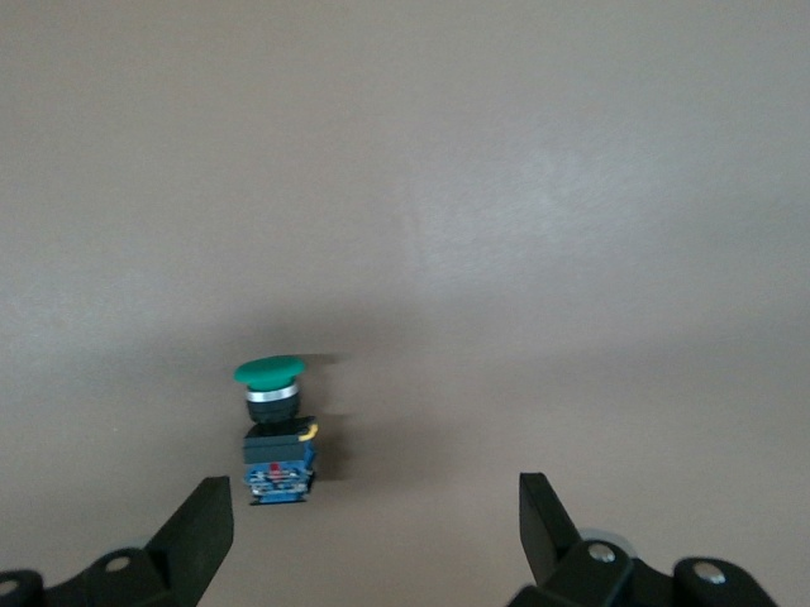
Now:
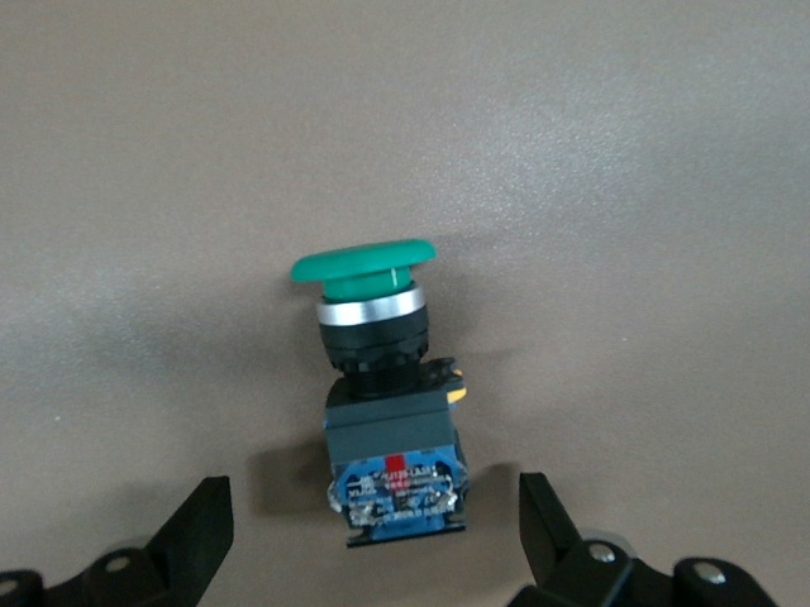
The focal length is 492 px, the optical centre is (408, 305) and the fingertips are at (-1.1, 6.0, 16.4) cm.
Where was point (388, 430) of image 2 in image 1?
[272, 451]
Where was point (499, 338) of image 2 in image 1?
[341, 407]
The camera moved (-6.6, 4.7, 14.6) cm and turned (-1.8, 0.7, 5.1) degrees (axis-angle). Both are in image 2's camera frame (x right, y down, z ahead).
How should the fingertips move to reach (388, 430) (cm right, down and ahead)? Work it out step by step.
Match in image 1: (272, 451)
Lens distortion: small
Without the rotation = (272, 451) rotated by (1.8, -0.7, -5.1) degrees = (280, 446)
Shift in x = 280 - 388 = -108 px
Pixels from centre = 280 - 408 = -128 px
Depth = (focal length × move right - pixels from centre × move ahead) / shift = (492 × (-6.6) - (-128) × 14.6) / (-108) = (-3247.2 - (-1868.8)) / (-108) = -1378.4 / (-108) = 12.8 cm
Right of the camera = (x - centre x) × depth / focal length = (388 - 408) × 12.8 / 492 = -0.5 cm
Down from the camera = (y - centre y) × depth / focal length = (430 - 305) × 12.8 / 492 = 3.3 cm
From the fingertips = (right, down, depth) - fingertips = (-0.5, 3.3, 12.8) - (-1.1, 6.0, 16.4) = (0.6, -2.7, -3.6) cm
Between the fingers? no
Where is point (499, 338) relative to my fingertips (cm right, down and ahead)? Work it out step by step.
Match in image 1: (341, 407)
Lens distortion: small
Without the rotation = (341, 407) rotated by (1.8, -0.7, -5.1) degrees = (344, 397)
Shift in x = 344 - 499 = -155 px
Pixels from centre = 344 - 408 = -64 px
Depth = (focal length × move right - pixels from centre × move ahead) / shift = (492 × (-6.6) - (-64) × 14.6) / (-155) = (-3247.2 - (-934.4)) / (-155) = -2312.8 / (-155) = 14.9 cm
Right of the camera = (x - centre x) × depth / focal length = (499 - 408) × 14.9 / 492 = 2.8 cm
Down from the camera = (y - centre y) × depth / focal length = (338 - 305) × 14.9 / 492 = 1.0 cm
From the fingertips = (right, down, depth) - fingertips = (2.8, 1.0, 14.9) - (-1.1, 6.0, 16.4) = (3.9, -5.0, -1.5) cm
Between the fingers? no
